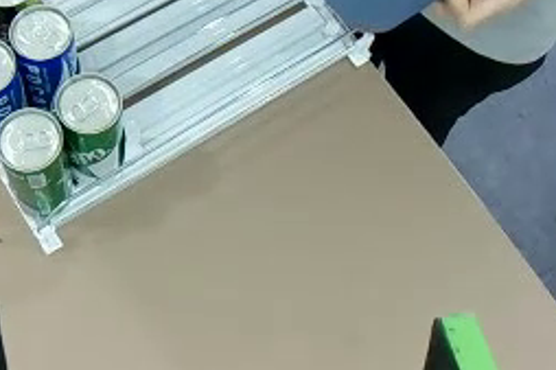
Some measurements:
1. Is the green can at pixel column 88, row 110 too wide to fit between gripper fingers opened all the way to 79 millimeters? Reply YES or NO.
NO
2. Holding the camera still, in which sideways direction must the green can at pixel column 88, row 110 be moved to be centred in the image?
right
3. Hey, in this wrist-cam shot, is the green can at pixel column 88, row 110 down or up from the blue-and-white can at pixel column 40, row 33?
down
